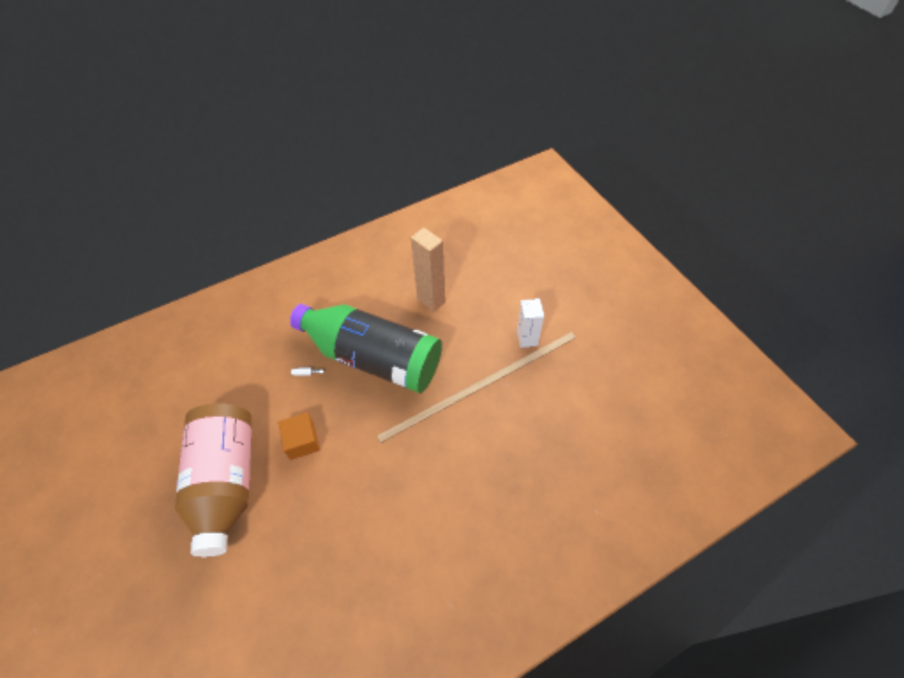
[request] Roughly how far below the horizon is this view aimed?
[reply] About 57°.
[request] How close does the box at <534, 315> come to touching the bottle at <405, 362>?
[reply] About 9.3 centimetres.
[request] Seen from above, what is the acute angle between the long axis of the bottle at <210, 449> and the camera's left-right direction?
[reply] About 81°.
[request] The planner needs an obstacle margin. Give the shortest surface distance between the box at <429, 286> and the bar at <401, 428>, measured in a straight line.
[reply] About 11.3 centimetres.
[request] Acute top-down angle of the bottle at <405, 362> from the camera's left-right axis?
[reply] About 24°.
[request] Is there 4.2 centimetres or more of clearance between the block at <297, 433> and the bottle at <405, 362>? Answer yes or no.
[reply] Yes.
